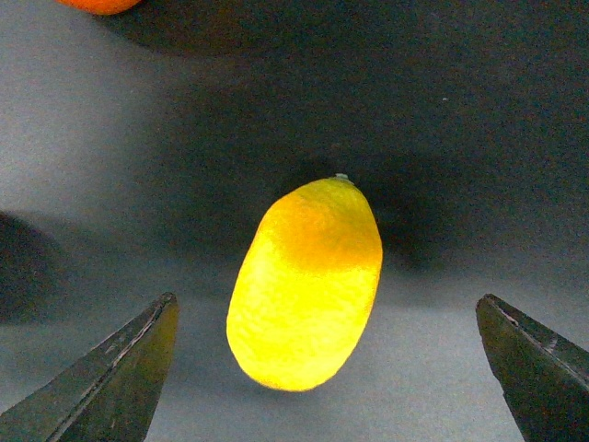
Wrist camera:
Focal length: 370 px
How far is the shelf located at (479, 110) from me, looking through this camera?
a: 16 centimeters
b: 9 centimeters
a

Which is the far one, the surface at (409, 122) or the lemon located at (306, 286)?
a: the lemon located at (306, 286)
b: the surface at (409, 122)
b

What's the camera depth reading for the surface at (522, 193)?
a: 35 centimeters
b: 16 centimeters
b

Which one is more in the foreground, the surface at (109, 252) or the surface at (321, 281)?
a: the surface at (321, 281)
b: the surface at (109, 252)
a

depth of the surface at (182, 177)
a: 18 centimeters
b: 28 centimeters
a

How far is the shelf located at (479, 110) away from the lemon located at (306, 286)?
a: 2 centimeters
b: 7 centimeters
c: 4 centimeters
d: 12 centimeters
d

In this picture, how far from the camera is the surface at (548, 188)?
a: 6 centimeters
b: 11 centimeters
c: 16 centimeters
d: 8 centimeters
c

